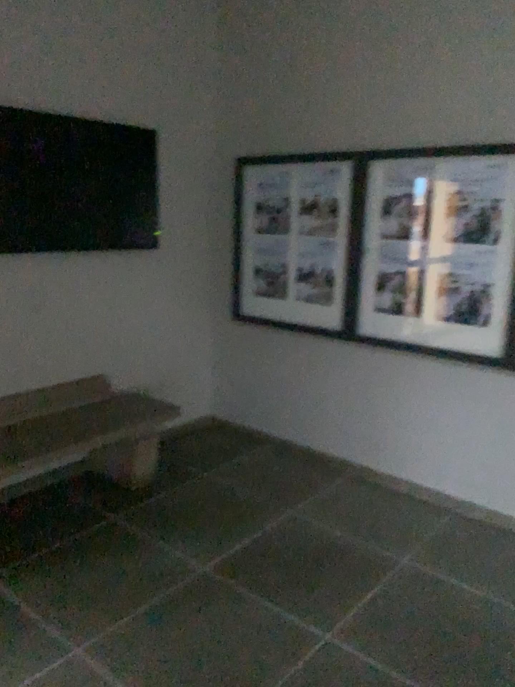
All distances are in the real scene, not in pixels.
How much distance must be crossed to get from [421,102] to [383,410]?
70.6 inches

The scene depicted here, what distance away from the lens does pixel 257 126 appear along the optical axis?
3881 mm

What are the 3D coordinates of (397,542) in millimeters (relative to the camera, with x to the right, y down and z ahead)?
(720, 1056, 2961)

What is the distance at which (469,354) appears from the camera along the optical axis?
10.4 ft

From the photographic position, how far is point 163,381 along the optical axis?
4098 millimetres

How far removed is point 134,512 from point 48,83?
7.73 feet

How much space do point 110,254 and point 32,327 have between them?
660 mm

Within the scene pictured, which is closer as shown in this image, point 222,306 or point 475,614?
point 475,614

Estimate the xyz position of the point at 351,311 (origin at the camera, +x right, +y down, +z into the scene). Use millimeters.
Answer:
(597, -155, 3631)

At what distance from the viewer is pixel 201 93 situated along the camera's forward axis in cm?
395

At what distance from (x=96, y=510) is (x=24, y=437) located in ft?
1.83

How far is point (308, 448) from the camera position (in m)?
4.01

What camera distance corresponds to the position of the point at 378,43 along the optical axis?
3.25m

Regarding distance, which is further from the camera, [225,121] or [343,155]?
[225,121]

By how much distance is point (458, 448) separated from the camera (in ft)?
10.8

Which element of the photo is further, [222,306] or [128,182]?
[222,306]

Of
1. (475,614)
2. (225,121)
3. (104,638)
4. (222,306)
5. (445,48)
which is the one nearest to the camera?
(104,638)

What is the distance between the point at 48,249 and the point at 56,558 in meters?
1.61

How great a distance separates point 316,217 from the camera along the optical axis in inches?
145

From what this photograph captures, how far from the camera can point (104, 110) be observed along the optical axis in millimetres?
3361

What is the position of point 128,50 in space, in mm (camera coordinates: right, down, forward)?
(-759, -1693, 3434)

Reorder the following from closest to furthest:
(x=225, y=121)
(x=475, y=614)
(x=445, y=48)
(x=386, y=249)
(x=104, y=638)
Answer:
(x=104, y=638), (x=475, y=614), (x=445, y=48), (x=386, y=249), (x=225, y=121)

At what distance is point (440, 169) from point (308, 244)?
0.96 metres
